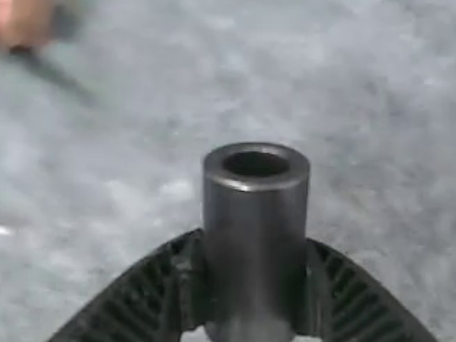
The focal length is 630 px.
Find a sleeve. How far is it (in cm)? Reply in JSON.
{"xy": [253, 202], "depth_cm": 10.9}
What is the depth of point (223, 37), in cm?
15.7
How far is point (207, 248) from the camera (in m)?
0.12
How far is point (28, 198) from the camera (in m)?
0.15
